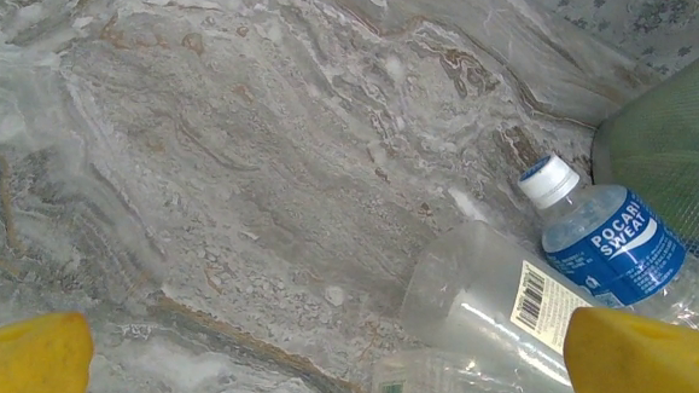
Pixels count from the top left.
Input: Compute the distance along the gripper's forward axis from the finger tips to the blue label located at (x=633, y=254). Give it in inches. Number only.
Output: 6
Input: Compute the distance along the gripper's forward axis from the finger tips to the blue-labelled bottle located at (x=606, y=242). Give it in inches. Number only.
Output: 6
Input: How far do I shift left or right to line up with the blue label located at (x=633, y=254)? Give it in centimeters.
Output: right 17
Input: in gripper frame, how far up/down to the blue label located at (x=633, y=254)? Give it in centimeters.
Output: down 9
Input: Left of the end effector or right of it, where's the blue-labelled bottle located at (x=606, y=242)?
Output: right
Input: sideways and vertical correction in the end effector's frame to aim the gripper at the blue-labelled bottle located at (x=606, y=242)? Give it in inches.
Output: right 6, then down 3
